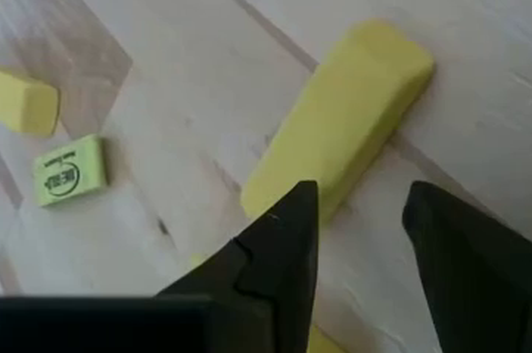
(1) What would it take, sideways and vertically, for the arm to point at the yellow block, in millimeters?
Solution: 7 left, 17 up
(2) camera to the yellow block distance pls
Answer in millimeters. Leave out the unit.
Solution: 111
